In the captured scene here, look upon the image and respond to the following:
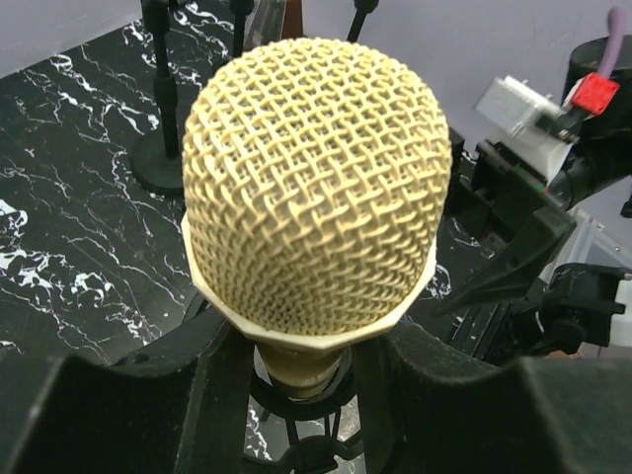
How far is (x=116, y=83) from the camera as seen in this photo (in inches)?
22.60

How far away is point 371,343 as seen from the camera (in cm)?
9.3

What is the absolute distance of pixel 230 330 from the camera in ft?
0.308

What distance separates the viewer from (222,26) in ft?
2.264

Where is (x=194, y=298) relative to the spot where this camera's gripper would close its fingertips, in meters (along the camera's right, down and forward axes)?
(-0.132, 0.050, 0.303)

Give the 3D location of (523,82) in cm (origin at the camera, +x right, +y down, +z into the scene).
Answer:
(32.9, -24.1, 58.5)

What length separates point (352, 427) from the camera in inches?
16.84

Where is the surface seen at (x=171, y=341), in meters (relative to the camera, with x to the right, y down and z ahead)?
(-0.030, 0.022, 0.085)

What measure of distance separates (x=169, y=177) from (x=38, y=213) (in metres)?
0.157

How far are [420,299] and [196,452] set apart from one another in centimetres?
48.7

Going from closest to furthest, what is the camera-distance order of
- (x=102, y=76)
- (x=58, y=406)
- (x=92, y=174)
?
1. (x=58, y=406)
2. (x=92, y=174)
3. (x=102, y=76)

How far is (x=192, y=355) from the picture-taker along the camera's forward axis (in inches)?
2.93

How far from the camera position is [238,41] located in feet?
1.234

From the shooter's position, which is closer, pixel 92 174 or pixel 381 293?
pixel 381 293

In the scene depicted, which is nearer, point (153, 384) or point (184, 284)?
point (153, 384)

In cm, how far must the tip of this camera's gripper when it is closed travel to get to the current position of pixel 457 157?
22.4

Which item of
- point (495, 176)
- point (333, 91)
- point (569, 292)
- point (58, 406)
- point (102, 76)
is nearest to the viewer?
point (58, 406)

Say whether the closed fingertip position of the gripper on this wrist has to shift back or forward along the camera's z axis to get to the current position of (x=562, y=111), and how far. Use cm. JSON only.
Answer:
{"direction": "forward", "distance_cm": 7.9}

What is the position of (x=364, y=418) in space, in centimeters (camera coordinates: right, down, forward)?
(1.5, 4.7, 10.2)

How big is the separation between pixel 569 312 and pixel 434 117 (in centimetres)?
45.4

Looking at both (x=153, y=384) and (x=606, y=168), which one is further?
(x=606, y=168)

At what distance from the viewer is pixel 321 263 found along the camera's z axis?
0.203 ft

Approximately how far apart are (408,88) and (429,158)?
0.013 metres

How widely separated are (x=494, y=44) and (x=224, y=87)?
0.652m

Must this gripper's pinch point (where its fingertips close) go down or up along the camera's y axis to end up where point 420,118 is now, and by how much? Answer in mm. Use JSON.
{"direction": "up", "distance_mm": 38}

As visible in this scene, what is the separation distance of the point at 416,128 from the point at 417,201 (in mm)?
12

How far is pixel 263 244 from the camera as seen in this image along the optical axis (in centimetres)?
6.0
